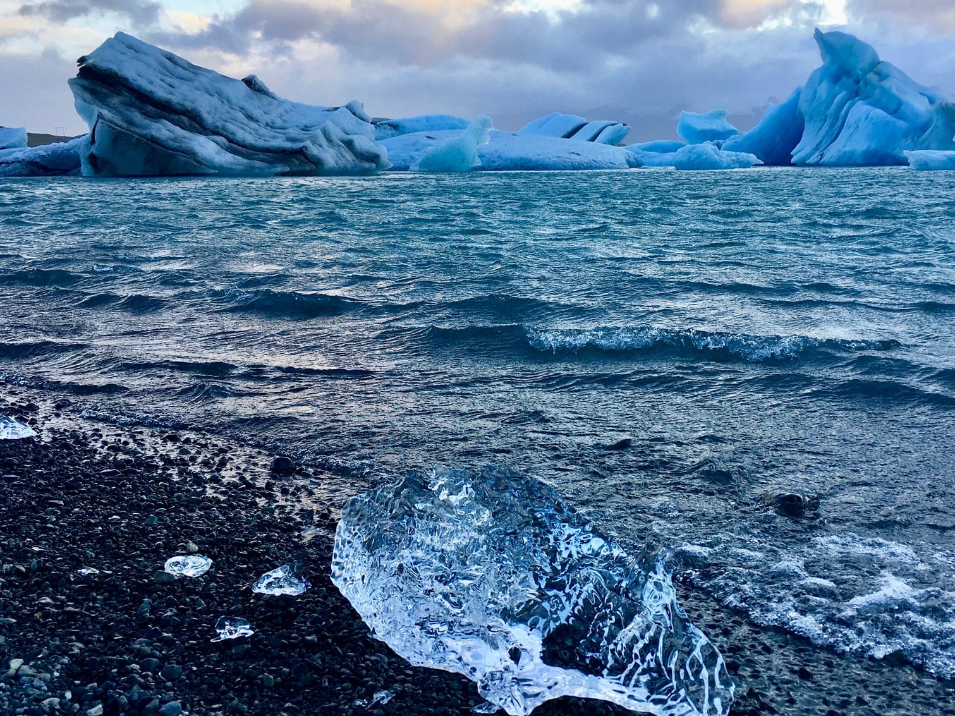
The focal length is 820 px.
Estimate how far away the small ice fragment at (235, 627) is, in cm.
218.2
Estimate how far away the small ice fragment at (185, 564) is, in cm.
252.7
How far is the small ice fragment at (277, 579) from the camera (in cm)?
240.8
